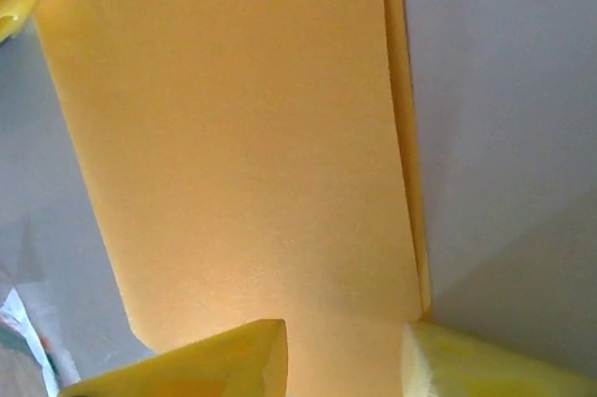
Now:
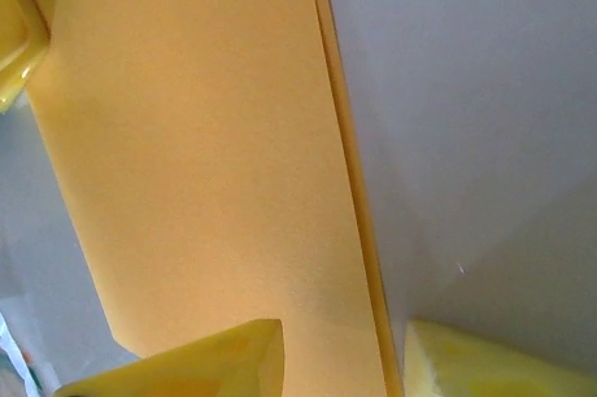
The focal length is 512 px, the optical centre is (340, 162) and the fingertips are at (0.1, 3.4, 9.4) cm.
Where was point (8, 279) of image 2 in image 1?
[28, 265]
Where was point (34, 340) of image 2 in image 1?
[52, 327]
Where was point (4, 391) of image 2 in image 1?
[20, 374]
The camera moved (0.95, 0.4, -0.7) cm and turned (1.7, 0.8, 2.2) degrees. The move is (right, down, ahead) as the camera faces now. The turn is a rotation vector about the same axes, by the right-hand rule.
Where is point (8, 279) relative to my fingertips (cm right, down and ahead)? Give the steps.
Same point in image 1: (28, 265)
Lens distortion: small
With the camera's turn undone = (28, 265) rotated by (-1.7, -0.8, -2.2) degrees = (20, 294)
Disparity in y = 294 - 279 = 15 px
Pixels from centre = 294 - 162 = 132 px
Depth = (focal length * move down - pixels from centre * move ahead) / disparity = (512 * 0.4 - 132 * (-0.7)) / 15 = (204.8 - (-92.4)) / 15 = 297.2 / 15 = 19.8 cm
Right of the camera ~ -13.0 cm
Down from the camera ~ 4.6 cm
From the fingertips = (right, down, depth) - fingertips = (-13.0, 4.6, 19.8) - (0.1, 3.4, 9.4) = (-13.1, 1.2, 10.4) cm
Is that point where the fingertips would close? no
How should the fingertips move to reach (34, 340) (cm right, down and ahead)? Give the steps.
Same point in image 1: (52, 327)
Lens distortion: small
With the camera's turn undone = (52, 327) rotated by (-1.7, -0.8, -2.2) degrees = (46, 357)
Disparity in y = 357 - 340 = 17 px
Pixels from centre = 357 - 162 = 195 px
Depth = (focal length * move down - pixels from centre * move ahead) / disparity = (512 * 0.4 - 195 * (-0.7)) / 17 = (204.8 - (-136.5)) / 17 = 341.3 / 17 = 20.1 cm
Right of the camera ~ -12.2 cm
Down from the camera ~ 7.1 cm
From the fingertips = (right, down, depth) - fingertips = (-12.2, 7.1, 20.1) - (0.1, 3.4, 9.4) = (-12.3, 3.7, 10.7) cm
Is that point where the fingertips would close? no
